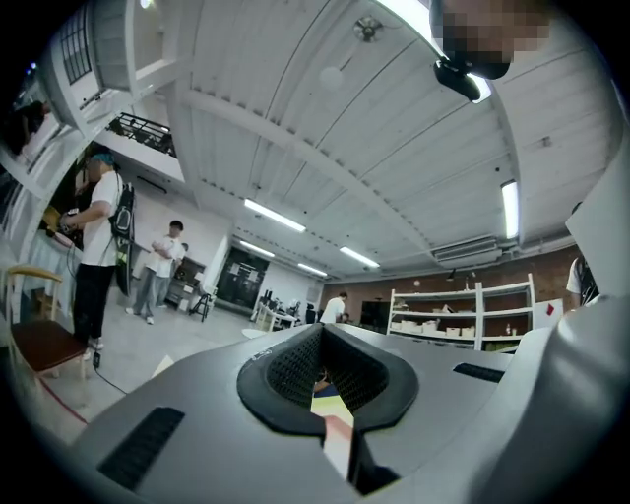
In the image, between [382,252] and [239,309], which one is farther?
[239,309]

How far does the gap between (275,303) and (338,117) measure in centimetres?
413.1

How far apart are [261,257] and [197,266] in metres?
2.318

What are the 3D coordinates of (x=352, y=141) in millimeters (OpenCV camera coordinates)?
(394, -1306, 1511)

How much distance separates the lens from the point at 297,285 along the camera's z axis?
5221 mm

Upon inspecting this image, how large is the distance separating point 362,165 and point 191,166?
3.149 metres

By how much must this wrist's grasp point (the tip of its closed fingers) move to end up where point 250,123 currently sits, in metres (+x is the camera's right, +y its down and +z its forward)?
(-0.827, -1.568, 1.237)

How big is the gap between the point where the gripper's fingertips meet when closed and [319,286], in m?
5.585

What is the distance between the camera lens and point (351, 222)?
3.022 metres

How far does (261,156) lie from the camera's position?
1.961m

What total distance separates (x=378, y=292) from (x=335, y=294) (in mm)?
1855

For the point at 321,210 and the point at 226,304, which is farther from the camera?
the point at 226,304

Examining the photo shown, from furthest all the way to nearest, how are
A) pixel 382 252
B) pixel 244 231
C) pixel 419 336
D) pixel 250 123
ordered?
pixel 244 231 → pixel 382 252 → pixel 419 336 → pixel 250 123

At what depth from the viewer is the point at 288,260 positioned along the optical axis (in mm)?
5258

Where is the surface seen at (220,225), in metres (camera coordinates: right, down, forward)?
(-2.912, -0.744, 3.897)

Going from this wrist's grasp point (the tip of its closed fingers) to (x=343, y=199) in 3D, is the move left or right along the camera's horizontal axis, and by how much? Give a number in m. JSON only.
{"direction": "right", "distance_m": 0.397}

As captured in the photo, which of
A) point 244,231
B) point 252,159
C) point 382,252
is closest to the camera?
point 252,159

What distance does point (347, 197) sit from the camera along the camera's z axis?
7.892ft

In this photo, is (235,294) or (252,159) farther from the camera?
(235,294)

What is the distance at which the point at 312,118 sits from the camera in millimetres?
1358

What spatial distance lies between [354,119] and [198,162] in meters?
2.937

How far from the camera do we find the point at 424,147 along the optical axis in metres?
1.283

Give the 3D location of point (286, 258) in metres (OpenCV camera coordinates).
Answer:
(-1.177, 0.266, 5.275)

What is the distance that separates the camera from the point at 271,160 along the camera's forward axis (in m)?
2.024

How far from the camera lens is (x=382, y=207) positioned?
219.4 cm

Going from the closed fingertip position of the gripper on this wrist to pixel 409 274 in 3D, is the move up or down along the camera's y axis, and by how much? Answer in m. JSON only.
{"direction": "down", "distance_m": 0.630}

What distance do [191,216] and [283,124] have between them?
147.32 inches
